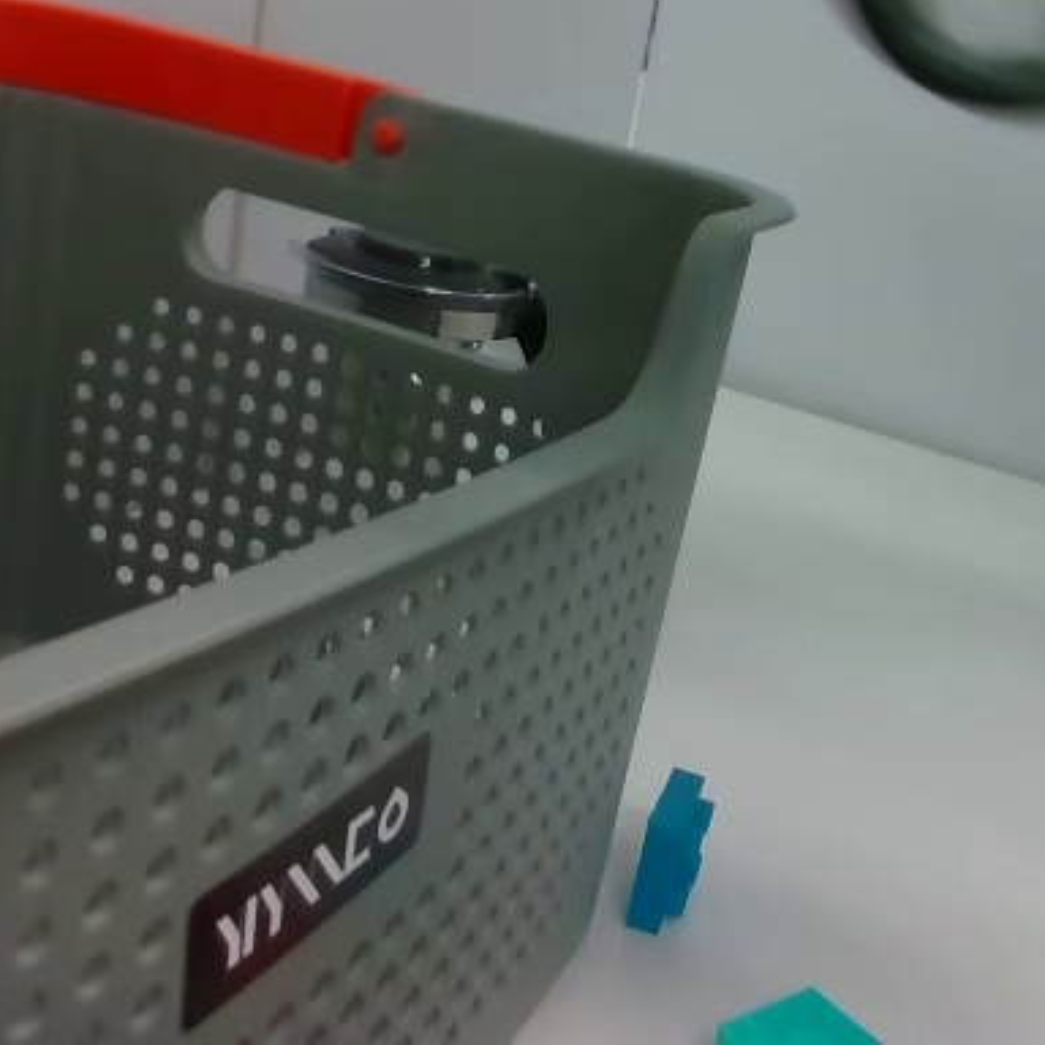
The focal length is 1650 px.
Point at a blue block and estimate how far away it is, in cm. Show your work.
Position in the image: (678, 820)
Opposite edges: (653, 930), (691, 774)
Apparent size = sqrt((691 - 653)**2 + (930 - 774)**2) = 161 px
Physical size ~ 4.1 cm
Distance from the camera = focal length * physical size / apparent size = 1650 * 4.1 / 161 = 42.0 cm
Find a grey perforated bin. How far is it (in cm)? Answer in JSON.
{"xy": [148, 485], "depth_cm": 47.4}
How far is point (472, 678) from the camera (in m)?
0.281
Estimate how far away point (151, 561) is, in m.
0.480
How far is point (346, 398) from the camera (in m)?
0.456
